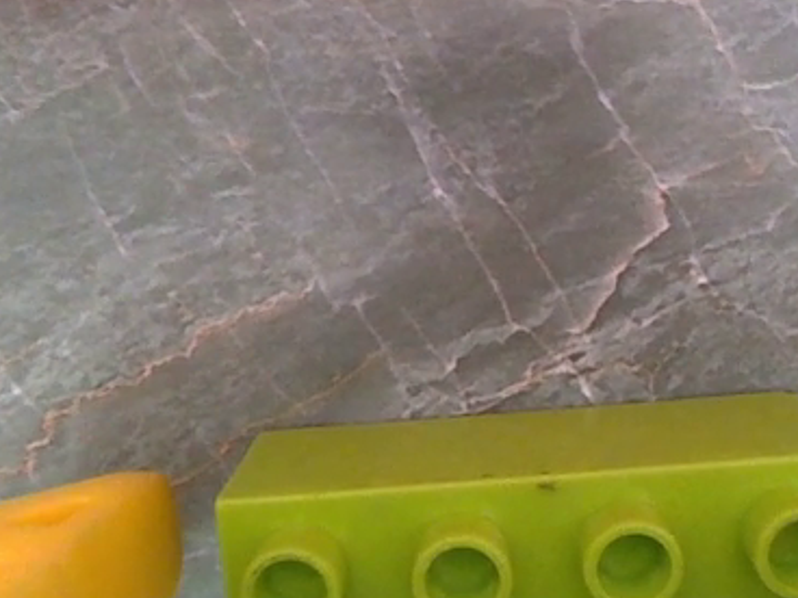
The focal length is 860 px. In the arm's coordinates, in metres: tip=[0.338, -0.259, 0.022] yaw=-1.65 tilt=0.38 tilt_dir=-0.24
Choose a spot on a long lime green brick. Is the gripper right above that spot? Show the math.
Long lime green brick: at (642, 560)
Where the gripper would land: (496, 514)
Error right in the picture ≈ 0.014 m
Error up in the picture ≈ 0.001 m
Picture right, in the arm's axes = (cos(yaw), sin(yaw)) = (cos(-1.65), sin(-1.65)) = (-0.079, -0.997)
Picture up, in the arm's axes = (-sin(yaw), cos(yaw)) = (0.997, -0.079)
Move = error right * picture right + error up * picture up = 0.014 * (-0.079, -0.997) + 0.001 * (0.997, -0.079) = (0.000, -0.014) m
Target = tip + move = (0.338, -0.259) + (0.000, -0.014) = (0.338, -0.273) m
Length of the move = sqrt(0.000^2 + (-0.014)^2) = 0.014 m
Lined up (within 0.02 m)? 0.014 < 0.02, so yes
